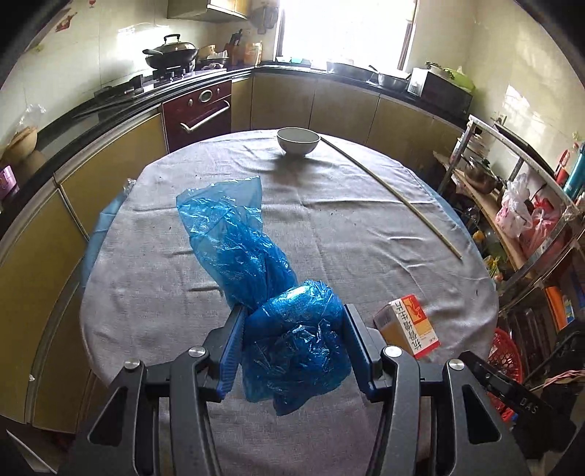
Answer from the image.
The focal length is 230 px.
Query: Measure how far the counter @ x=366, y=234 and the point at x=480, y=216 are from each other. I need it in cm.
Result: 95.2 cm
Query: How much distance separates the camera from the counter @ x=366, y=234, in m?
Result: 0.397 m
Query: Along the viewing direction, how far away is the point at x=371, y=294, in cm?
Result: 31.7 cm
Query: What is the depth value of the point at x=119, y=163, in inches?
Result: 17.4 in
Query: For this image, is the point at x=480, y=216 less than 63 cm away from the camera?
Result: No
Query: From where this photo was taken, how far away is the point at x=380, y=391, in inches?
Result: 2.4 in
